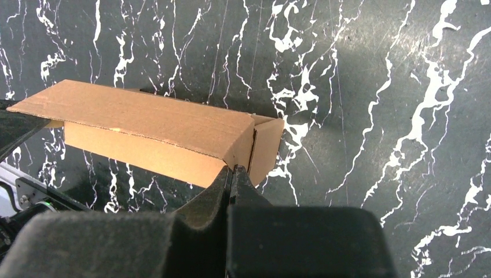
Question: Left or right of the gripper: the cardboard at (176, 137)?
Answer: left

